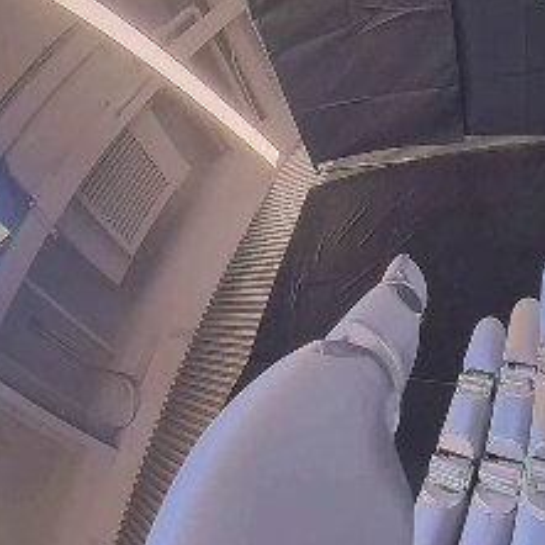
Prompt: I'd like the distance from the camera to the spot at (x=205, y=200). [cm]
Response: About 212.7cm from the camera.

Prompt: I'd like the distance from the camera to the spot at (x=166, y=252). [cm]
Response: About 202.8cm from the camera.

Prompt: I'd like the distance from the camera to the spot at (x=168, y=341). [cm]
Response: About 188.6cm from the camera.

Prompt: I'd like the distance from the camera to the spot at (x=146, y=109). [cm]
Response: About 190.2cm from the camera.

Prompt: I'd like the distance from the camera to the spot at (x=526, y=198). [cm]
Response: About 76.1cm from the camera.

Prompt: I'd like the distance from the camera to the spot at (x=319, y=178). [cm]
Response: About 150.7cm from the camera.

